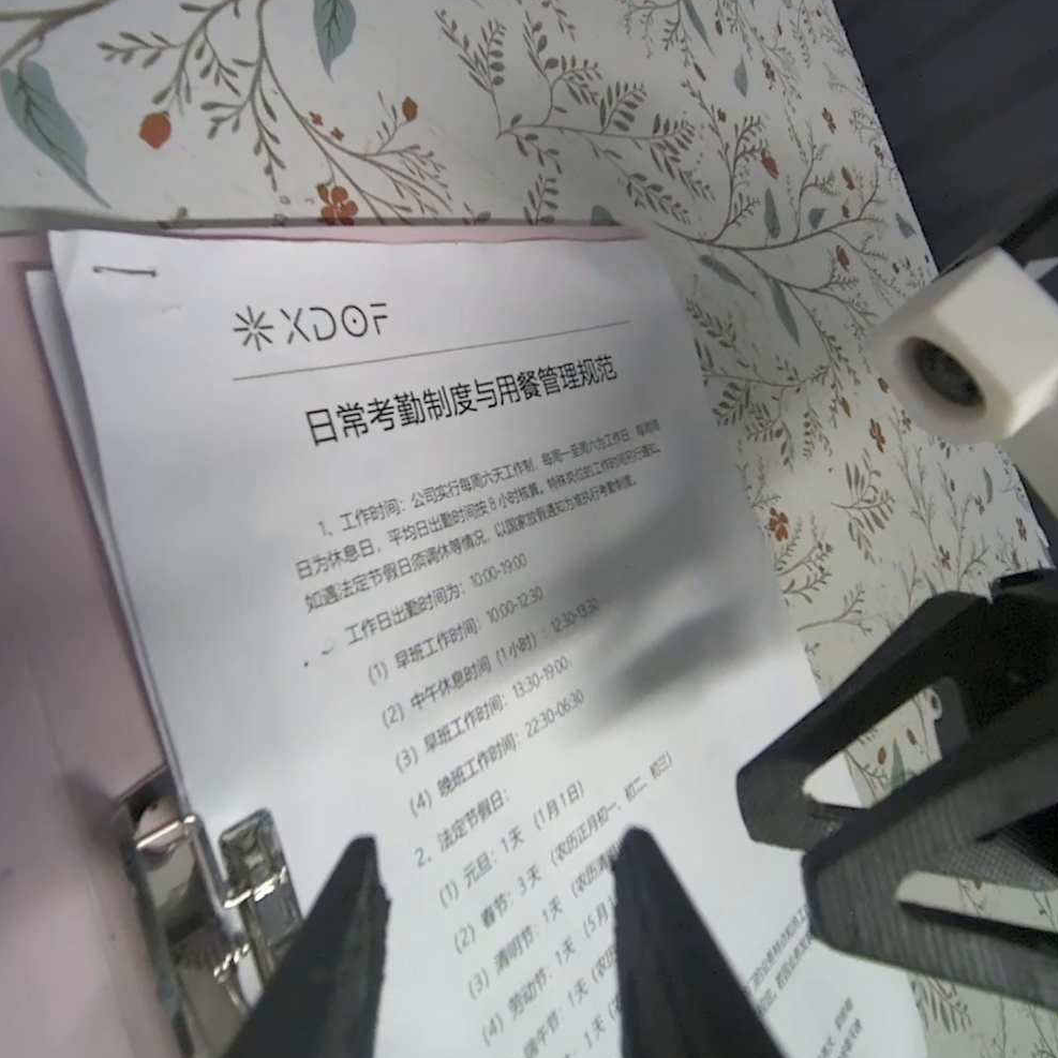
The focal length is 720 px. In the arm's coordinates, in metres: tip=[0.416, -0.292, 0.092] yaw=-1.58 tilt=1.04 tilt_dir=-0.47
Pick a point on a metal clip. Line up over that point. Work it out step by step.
Metal clip: at (221, 927)
Spot straight below the gripper: (286, 855)
Offset right in the image ≈ -0.012 m
Offset up in the image ≈ -0.010 m
Image right, in the arm's axes = (cos(yaw), sin(yaw)) = (cos(-1.58), sin(-1.58)) = (-0.009, -1.000)
Image up, in the arm's axes = (-sin(yaw), cos(yaw)) = (1.000, -0.009)
Move = offset right × image right + offset up × image up = -0.012 × (-0.009, -1.000) + (-0.010) × (1.000, -0.009) = (-0.010, 0.012) m
Target = tip + move = (0.416, -0.292) + (-0.010, 0.012) = (0.406, -0.280) m
Length of the move = √((-0.010)² + 0.012²) = 0.016 m
Lined up before the move (within 0.02 m)? 0.016 < 0.02, so yes
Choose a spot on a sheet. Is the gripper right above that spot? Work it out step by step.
Sheet: at (471, 645)
Spot straight below the gripper: (286, 855)
Offset right in the image ≈ 0.045 m
Offset up in the image ≈ 0.043 m
Image right, in the arm's axes = (cos(yaw), sin(yaw)) = (cos(-1.58), sin(-1.58)) = (-0.009, -1.000)
Image up, in the arm's axes = (-sin(yaw), cos(yaw)) = (1.000, -0.009)
Move = offset right × image right + offset up × image up = 0.045 × (-0.009, -1.000) + 0.043 × (1.000, -0.009) = (0.043, -0.045) m
Target = tip + move = (0.416, -0.292) + (0.043, -0.045) = (0.459, -0.337) m
Length of the move = √(0.043² + (-0.045)²) = 0.062 m
Lined up (within 0.02 m)? 0.062 ≥ 0.02, so no
